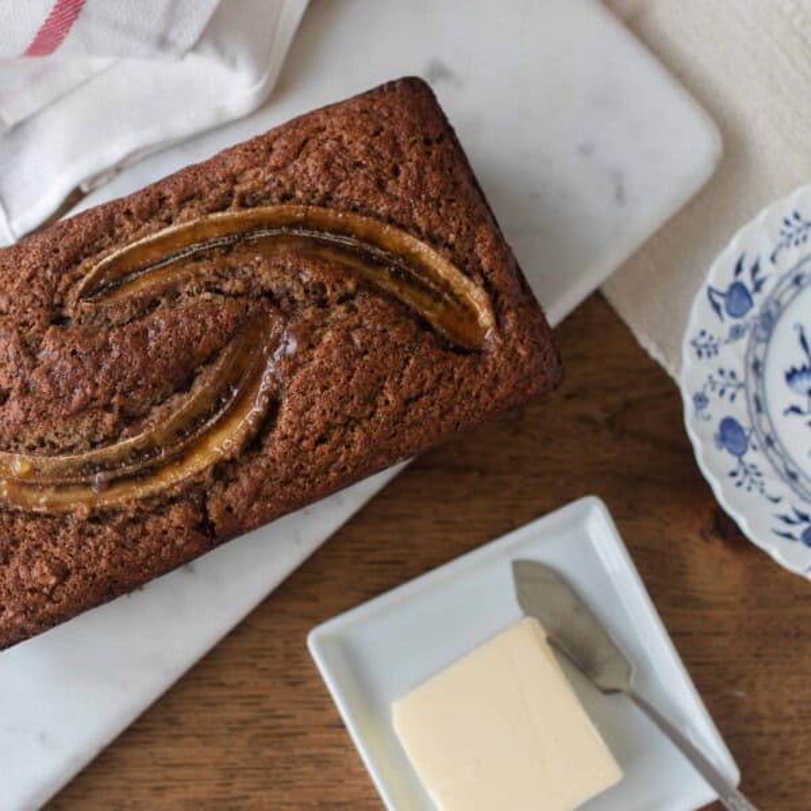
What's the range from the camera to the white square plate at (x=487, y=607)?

64.4 centimeters

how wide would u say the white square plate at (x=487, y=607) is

12.0 centimeters

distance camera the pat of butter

62.8 centimeters

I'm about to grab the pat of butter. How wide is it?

7.2 centimeters

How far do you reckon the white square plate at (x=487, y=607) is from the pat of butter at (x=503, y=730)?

4.7 centimeters

